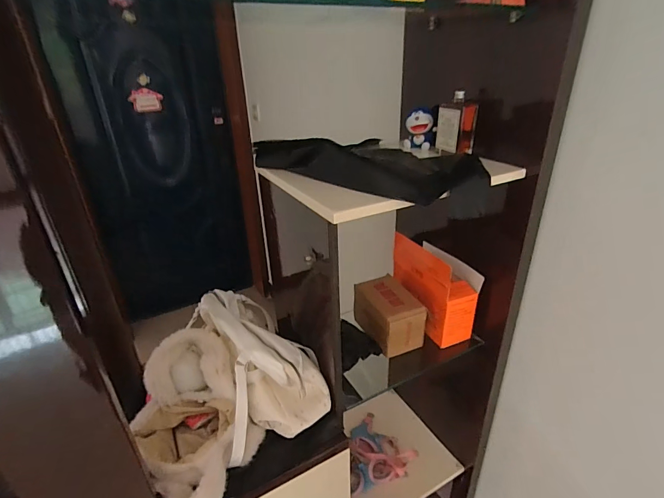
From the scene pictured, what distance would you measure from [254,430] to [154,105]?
197.6 cm

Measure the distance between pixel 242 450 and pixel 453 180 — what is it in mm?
571

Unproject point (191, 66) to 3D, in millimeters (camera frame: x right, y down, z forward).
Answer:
(-787, -1021, 2086)

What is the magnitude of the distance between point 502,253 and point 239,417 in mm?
649

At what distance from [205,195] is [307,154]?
82.26 inches

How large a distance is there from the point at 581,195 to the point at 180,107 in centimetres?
231.4

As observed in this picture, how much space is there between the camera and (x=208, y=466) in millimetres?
589

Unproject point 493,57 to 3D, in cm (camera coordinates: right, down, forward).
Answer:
(31.5, -37.4, 72.8)

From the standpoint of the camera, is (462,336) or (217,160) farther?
(217,160)

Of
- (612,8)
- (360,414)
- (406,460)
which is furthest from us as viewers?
(360,414)

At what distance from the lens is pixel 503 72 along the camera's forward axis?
2.387ft

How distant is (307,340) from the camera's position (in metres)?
0.858

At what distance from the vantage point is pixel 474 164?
0.650 m

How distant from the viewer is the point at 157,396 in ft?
2.210

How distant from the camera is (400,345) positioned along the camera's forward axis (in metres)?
0.832

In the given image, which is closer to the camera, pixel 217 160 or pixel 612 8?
pixel 612 8

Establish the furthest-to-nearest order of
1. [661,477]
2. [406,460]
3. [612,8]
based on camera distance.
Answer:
[406,460], [661,477], [612,8]

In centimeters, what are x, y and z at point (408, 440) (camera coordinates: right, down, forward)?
(24.1, 60.4, 117.7)

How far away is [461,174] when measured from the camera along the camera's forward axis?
61.2 cm

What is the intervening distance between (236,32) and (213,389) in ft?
6.219

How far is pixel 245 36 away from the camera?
1893 millimetres

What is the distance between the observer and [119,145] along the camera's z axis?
2123mm
